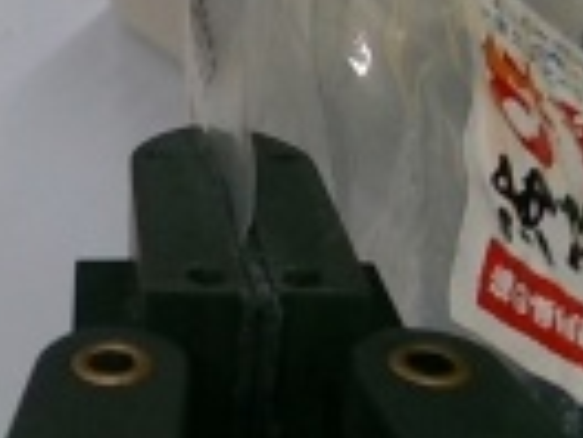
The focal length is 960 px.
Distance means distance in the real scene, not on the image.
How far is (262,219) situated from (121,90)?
298 millimetres

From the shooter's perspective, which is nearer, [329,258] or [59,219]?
[329,258]

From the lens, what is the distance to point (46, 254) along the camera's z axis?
0.338 metres

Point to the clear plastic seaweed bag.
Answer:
(527, 174)

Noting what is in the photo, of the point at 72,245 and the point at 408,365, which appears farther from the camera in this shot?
the point at 72,245

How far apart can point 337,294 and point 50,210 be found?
28.3 cm

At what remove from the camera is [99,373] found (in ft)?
0.241

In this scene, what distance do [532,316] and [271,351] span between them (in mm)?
104

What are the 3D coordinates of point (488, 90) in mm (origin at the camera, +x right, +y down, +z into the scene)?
(36, -25, 190)

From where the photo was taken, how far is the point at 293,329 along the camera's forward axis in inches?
3.17

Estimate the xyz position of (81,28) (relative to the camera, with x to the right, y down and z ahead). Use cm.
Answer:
(-8.9, -8.1, 39.8)

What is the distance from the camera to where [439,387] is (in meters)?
0.073

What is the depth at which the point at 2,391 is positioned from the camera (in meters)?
0.310

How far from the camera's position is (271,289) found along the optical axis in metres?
0.082

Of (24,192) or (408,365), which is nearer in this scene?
(408,365)

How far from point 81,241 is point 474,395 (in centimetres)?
28.3

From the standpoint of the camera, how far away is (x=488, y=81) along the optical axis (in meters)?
0.191

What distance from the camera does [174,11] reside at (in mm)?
347
